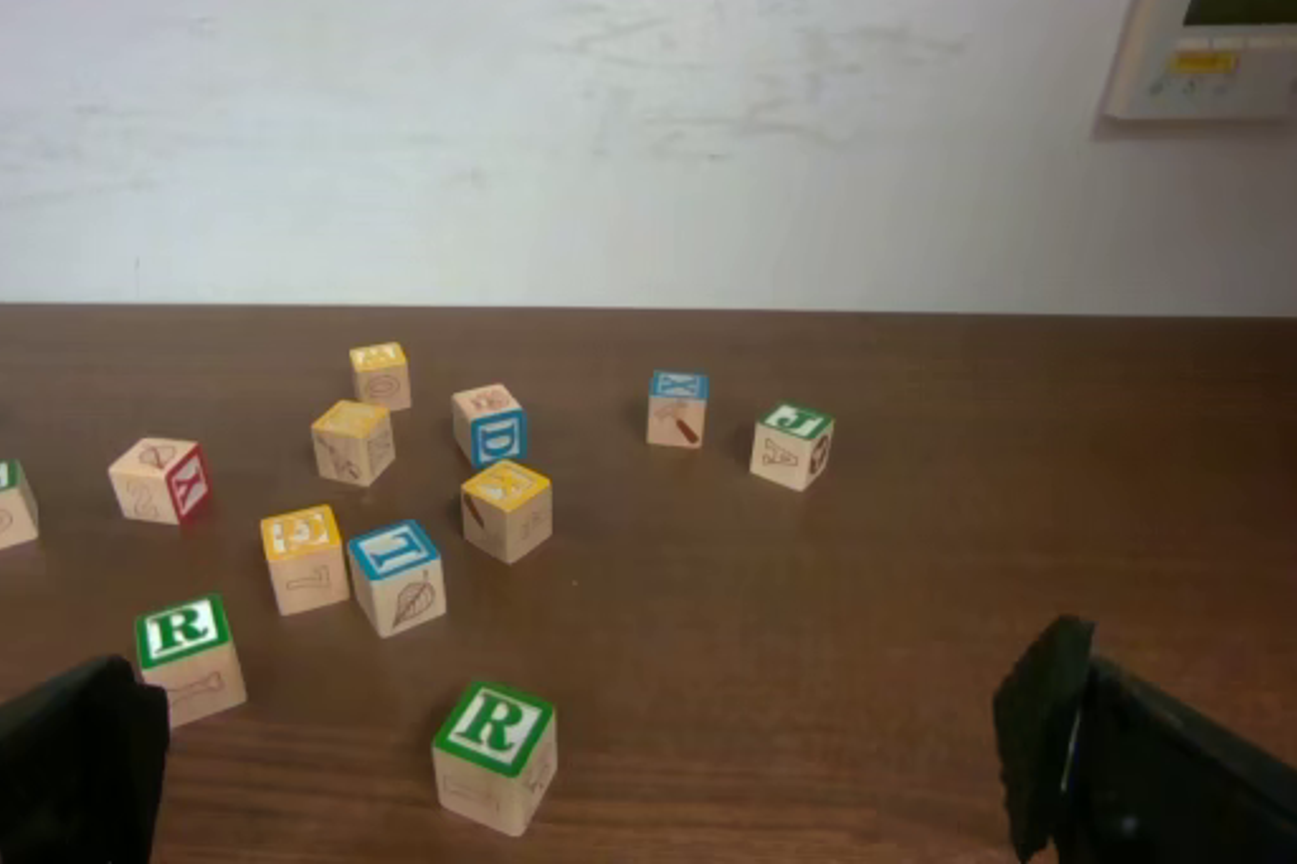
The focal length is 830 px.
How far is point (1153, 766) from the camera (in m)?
0.071
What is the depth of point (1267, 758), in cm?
6.7
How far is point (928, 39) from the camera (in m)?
0.525
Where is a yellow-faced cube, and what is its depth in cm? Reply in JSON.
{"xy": [505, 492], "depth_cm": 36.9}
